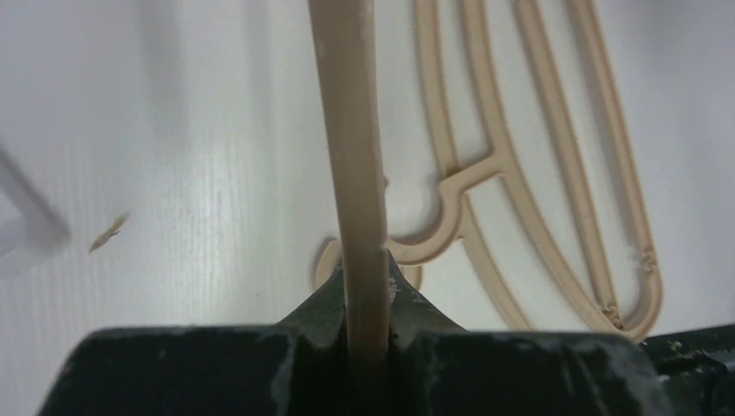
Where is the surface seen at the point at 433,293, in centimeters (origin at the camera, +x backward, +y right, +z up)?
(-28.7, 4.6, -6.4)

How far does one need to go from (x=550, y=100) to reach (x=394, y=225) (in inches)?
6.18

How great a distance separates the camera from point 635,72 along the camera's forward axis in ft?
1.013

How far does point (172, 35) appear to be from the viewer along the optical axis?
0.708 ft

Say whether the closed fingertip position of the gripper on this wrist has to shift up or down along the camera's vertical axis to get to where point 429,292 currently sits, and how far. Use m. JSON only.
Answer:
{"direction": "down", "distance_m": 0.045}

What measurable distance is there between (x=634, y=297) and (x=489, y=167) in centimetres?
20.2

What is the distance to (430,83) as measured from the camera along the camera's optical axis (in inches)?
10.30

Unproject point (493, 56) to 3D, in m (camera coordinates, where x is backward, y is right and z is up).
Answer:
(-0.271, 0.087, 0.111)

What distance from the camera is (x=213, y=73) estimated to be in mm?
224

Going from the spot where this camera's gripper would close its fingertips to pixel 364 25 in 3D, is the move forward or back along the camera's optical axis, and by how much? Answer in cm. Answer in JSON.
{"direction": "back", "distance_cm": 9.3}

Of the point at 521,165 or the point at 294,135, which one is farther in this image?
the point at 521,165

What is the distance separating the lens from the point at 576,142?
0.302 m

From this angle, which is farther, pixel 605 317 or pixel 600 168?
pixel 605 317

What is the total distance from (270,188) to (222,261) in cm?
5.6

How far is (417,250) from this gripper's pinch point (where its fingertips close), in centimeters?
13.1

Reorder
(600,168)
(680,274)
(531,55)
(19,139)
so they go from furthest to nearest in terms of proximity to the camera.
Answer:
(680,274) → (600,168) → (531,55) → (19,139)

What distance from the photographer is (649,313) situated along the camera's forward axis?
13.75 inches

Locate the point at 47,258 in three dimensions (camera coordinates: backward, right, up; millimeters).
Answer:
(-215, -189, -29)

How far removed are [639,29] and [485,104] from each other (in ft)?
0.508

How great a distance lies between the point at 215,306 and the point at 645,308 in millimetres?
374

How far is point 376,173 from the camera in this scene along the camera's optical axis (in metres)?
0.065

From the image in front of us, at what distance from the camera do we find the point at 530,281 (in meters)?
0.310

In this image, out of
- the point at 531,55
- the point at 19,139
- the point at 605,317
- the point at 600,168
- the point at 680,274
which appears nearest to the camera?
the point at 19,139

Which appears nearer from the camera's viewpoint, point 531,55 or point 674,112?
point 531,55

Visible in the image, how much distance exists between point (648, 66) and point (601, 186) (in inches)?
4.23

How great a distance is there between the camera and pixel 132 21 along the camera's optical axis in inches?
8.24

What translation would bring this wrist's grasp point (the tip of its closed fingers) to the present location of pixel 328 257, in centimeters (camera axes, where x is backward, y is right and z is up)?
(-11.1, -2.9, -1.5)
